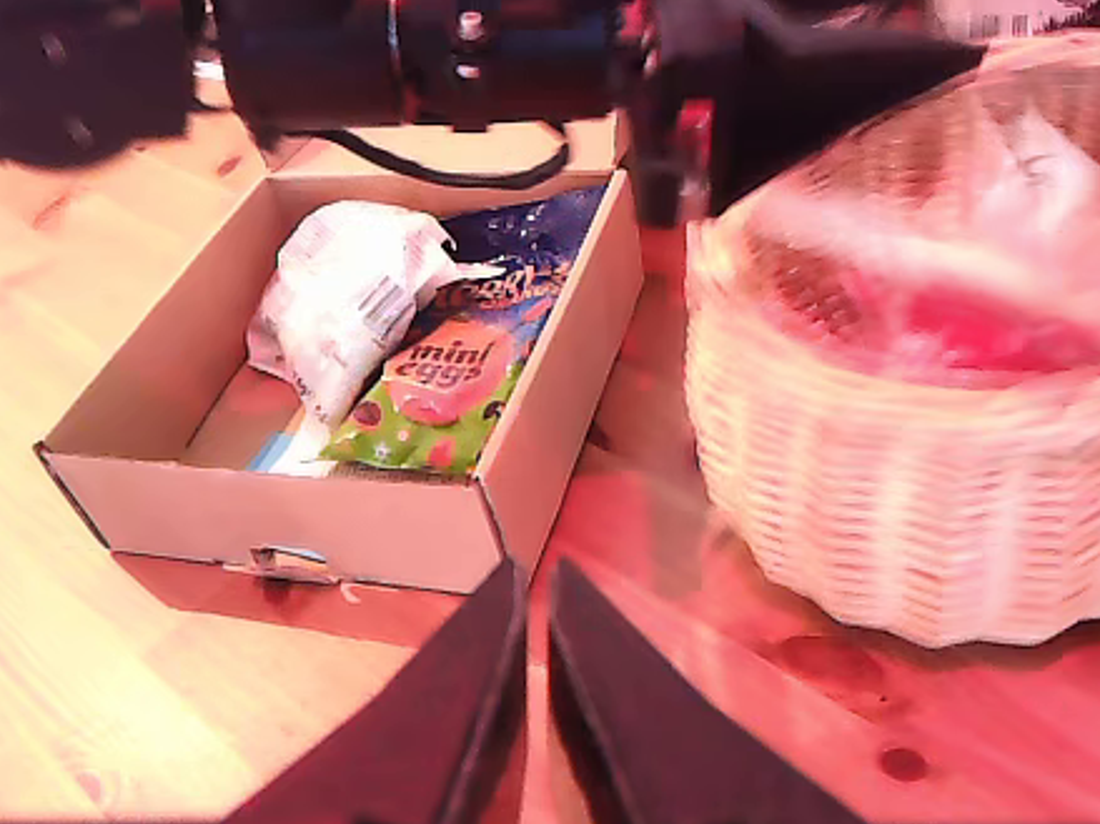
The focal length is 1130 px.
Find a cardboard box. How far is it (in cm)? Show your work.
Location: (169, 406)
Opposite edges: (122, 344), (602, 385)
Size in pixels = sqrt((602 - 122)**2 + (385 - 344)**2) = 482 px
Actual size ~ 21.0 cm
Distance from the camera = focal length * actual size / size in pixels = 1130 * 21.0 / 482 = 49.2 cm
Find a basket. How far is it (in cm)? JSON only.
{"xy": [938, 514], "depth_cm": 32.0}
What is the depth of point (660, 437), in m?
0.47
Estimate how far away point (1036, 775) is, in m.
0.34
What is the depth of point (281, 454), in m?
0.51
